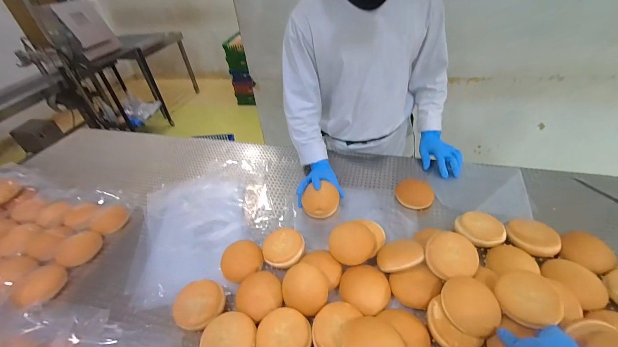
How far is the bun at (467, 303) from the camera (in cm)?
49.6
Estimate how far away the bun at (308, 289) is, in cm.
56.7
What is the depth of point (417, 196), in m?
0.764
